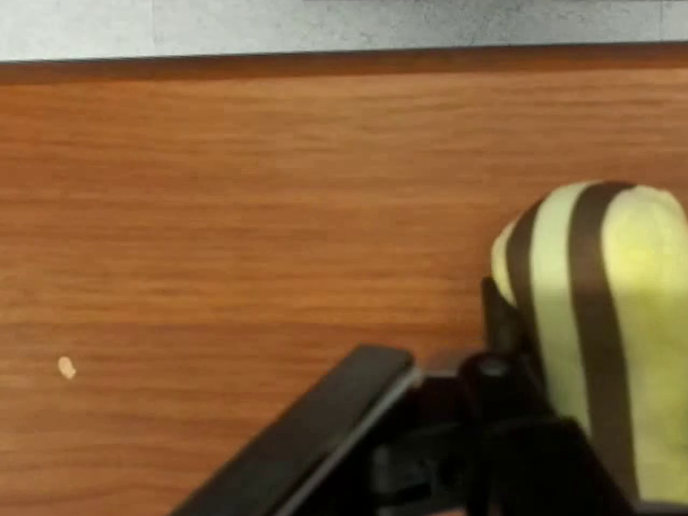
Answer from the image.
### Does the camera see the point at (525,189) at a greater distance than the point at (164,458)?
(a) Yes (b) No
(b) No

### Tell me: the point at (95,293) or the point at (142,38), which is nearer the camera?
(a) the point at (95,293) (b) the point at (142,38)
(a) the point at (95,293)

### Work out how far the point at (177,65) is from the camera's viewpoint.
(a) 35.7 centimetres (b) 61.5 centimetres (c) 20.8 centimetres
(c) 20.8 centimetres

